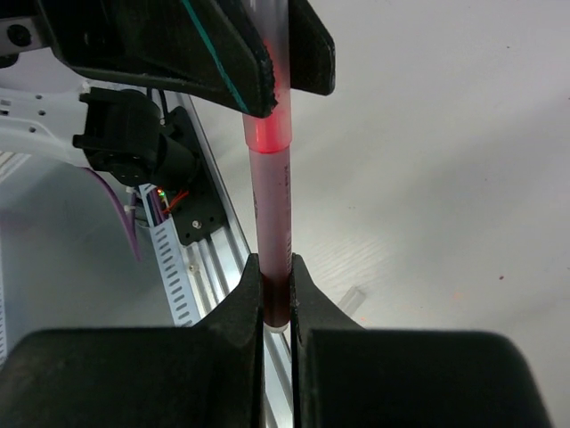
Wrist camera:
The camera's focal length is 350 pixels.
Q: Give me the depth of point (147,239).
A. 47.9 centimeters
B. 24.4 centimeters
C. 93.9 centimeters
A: A
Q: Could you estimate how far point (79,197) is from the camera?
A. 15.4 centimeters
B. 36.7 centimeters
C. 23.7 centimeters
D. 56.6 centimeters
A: D
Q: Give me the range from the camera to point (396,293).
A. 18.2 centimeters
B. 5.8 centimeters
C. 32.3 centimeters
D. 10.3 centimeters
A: C
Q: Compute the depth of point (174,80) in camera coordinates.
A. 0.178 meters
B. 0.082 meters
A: B
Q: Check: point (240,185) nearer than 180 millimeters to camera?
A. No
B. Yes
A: A
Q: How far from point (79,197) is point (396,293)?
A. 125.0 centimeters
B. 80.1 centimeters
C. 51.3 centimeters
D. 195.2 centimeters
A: C
